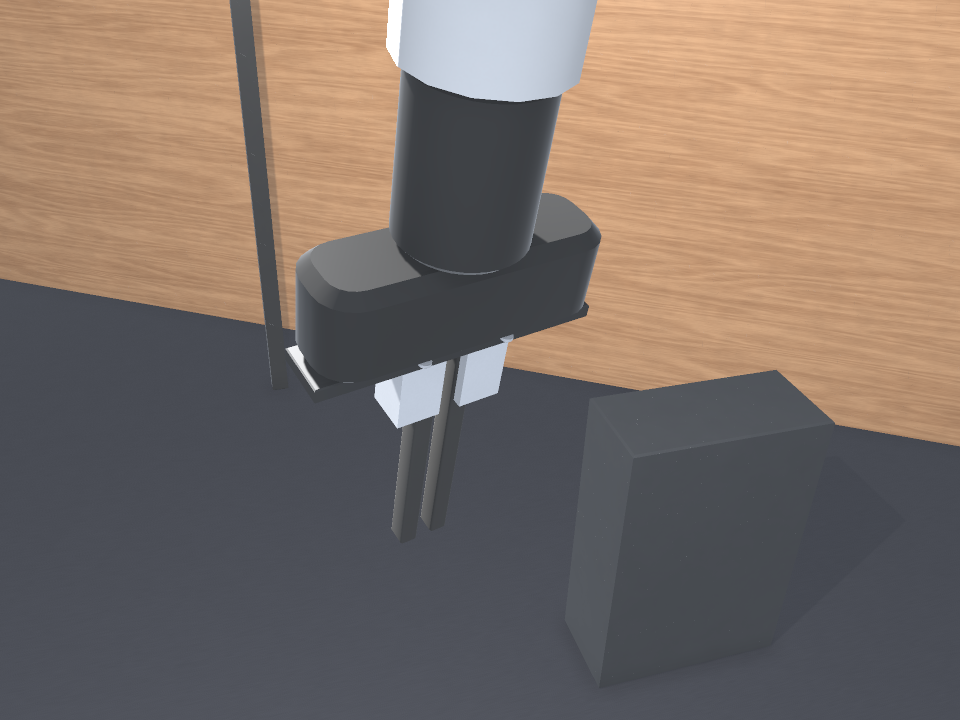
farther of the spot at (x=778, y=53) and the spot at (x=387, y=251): the spot at (x=778, y=53)
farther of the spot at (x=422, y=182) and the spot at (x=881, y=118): the spot at (x=881, y=118)
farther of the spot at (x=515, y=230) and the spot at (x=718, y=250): the spot at (x=718, y=250)
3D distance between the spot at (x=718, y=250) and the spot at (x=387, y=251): 2.46 meters
